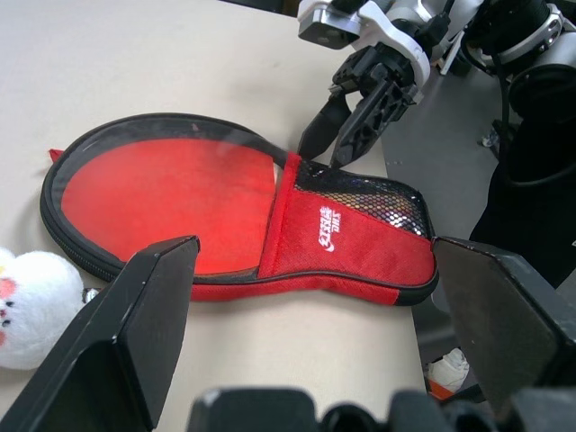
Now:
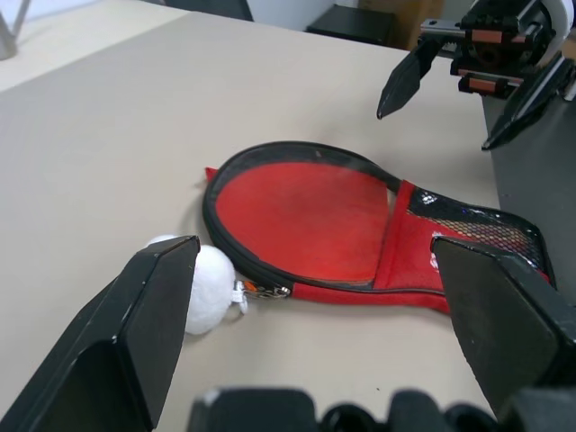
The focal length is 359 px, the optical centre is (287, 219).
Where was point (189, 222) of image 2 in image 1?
[30, 220]
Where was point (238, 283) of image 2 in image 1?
[91, 292]
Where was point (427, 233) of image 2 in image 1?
[315, 209]
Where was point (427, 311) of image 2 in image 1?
[319, 294]
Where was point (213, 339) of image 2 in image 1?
hidden
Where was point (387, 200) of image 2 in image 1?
[273, 175]
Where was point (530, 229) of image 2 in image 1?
[414, 195]
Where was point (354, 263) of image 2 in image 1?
[235, 251]
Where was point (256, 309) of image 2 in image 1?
hidden
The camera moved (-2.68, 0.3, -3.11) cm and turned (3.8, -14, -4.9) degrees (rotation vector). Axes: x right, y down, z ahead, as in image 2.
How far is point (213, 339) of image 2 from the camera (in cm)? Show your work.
Same point in image 1: hidden, so can't triangulate
Depth ≈ 21.5 cm
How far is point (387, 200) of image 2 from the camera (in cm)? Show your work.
Same point in image 1: (273, 175)
Lens distortion: small
Corrected for the turn = (273, 175) rotated by (-3.8, 14, 4.9) degrees = (364, 201)
Parallax in x = 364 - 387 = -23 px
Pixels from centre = 364 - 287 = 77 px
Depth = (focal length * move right - pixels from centre * move ahead) / parallax = (359 * (-2.68) - 77 * (-3.11)) / (-23) = (-962.12 - (-239.47)) / (-23) = -722.65 / (-23) = 31.4 cm
